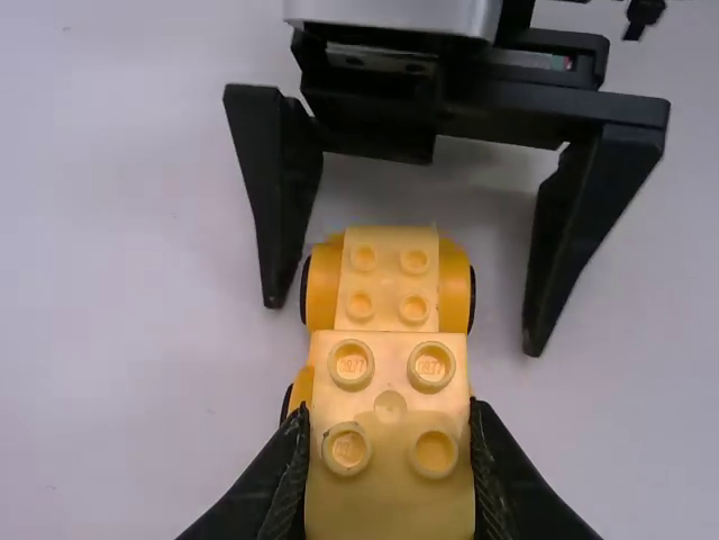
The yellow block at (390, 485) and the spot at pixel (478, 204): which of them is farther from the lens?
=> spot at pixel (478, 204)
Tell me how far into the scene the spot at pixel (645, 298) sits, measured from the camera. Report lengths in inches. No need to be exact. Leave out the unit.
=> 7
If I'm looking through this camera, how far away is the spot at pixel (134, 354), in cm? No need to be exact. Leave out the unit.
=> 17
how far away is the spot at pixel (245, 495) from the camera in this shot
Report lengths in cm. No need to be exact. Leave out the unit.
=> 6
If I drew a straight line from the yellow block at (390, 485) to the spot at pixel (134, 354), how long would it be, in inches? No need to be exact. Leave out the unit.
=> 5
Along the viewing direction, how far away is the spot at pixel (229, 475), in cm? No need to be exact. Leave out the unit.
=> 15
